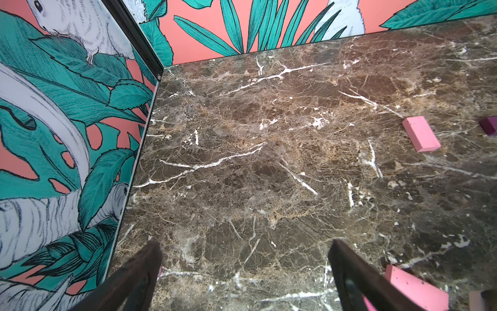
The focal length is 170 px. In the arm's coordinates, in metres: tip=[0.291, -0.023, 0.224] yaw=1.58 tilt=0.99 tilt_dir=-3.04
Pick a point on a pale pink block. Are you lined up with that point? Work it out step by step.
Pale pink block: at (423, 294)
Spot straight below the gripper: (263, 254)
Gap right in the image ≈ 0.198 m
Gap up in the image ≈ -0.043 m
Image right, in the arm's axes = (cos(yaw), sin(yaw)) = (cos(1.58), sin(1.58)) = (-0.009, 1.000)
Image up, in the arm's axes = (-sin(yaw), cos(yaw)) = (-1.000, -0.009)
Move = gap right × image right + gap up × image up = 0.198 × (-0.009, 1.000) + (-0.043) × (-1.000, -0.009) = (0.041, 0.198) m
Target = tip + move = (0.291, -0.023) + (0.041, 0.198) = (0.332, 0.175) m
Distance to move = √(0.041² + 0.198²) = 0.202 m
Lined up (within 0.02 m)? 0.202 ≥ 0.02, so no
